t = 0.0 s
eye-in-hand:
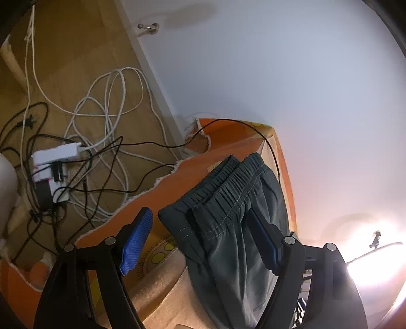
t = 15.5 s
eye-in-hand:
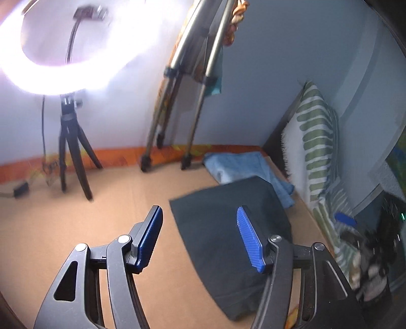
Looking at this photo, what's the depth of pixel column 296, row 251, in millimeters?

65 mm or so.

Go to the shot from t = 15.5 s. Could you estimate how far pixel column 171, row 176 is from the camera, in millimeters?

The depth is 373 mm.

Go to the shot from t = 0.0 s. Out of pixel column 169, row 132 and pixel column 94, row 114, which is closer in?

Pixel column 94, row 114 is closer.

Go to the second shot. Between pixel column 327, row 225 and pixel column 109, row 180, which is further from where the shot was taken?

pixel column 327, row 225

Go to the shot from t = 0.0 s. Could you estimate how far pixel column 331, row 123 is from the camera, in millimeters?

253 mm, roughly.

